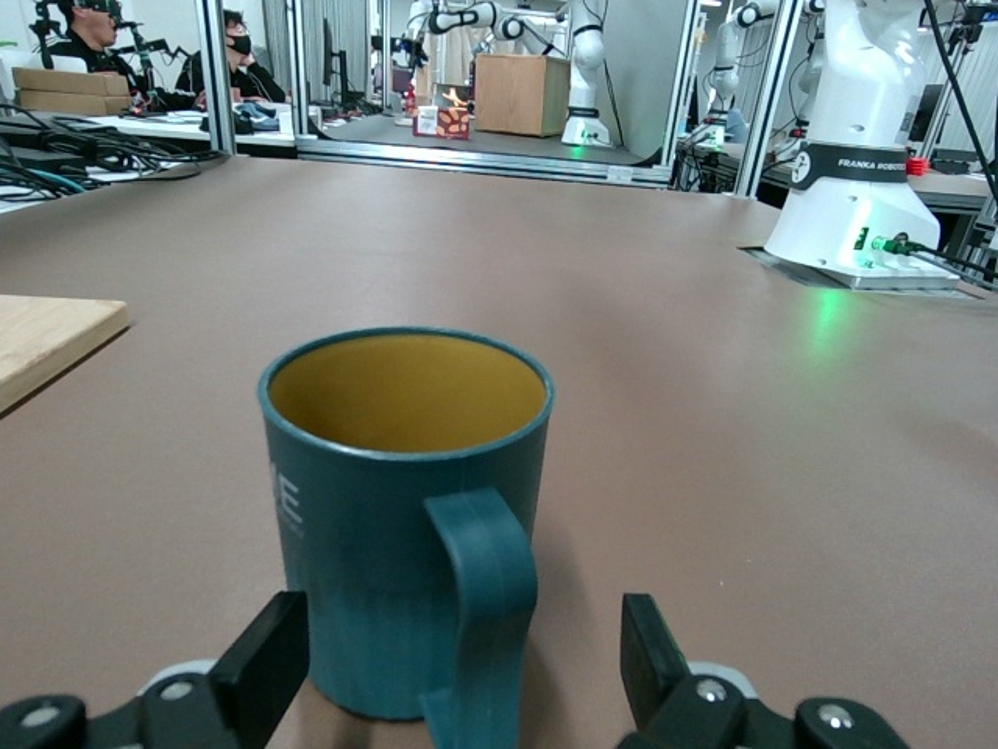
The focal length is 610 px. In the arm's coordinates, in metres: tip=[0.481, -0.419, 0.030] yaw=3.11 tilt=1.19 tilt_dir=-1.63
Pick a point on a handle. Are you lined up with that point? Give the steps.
Handle: at (487, 599)
Where the gripper would land if lowered vertically: (465, 609)
Offset right in the picture ≈ 0.005 m
Offset up in the picture ≈ -0.026 m
Picture right, in the arm's axes = (cos(yaw), sin(yaw)) = (cos(3.11), sin(3.11)) = (-1.000, 0.032)
Picture up, in the arm's axes = (-sin(yaw), cos(yaw)) = (-0.032, -1.000)
Move = offset right · picture right + offset up · picture up = 0.005 · (-1.000, 0.032) + (-0.026) · (-0.032, -1.000) = (-0.004, 0.026) m
Goal = tip + move = (0.481, -0.419) + (-0.004, 0.026) = (0.477, -0.393) m
Distance to move = √((-0.004)² + 0.026²) = 0.026 m
Lined up (within 0.02 m)? 0.026 ≥ 0.02, so no
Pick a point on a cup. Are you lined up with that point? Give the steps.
Cup: at (389, 515)
Where the gripper would land if lowered vertically: (465, 609)
Offset right in the picture ≈ -0.018 m
Offset up in the picture ≈ -0.008 m (as if seen from straight overhead; perspective puts the point's pixel above the landing spot)
Picture right, in the arm's axes = (cos(yaw), sin(yaw)) = (cos(3.11), sin(3.11)) = (-1.000, 0.032)
Picture up, in the arm's axes = (-sin(yaw), cos(yaw)) = (-0.032, -1.000)
Move = offset right · picture right + offset up · picture up = -0.018 · (-1.000, 0.032) + (-0.008) · (-0.032, -1.000) = (0.018, 0.007) m
Goal = tip + move = (0.481, -0.419) + (0.018, 0.007) = (0.499, -0.412) m
Distance to move = √(0.018² + 0.007²) = 0.019 m
Lined up (within 0.02 m)? 0.019 < 0.02, so yes
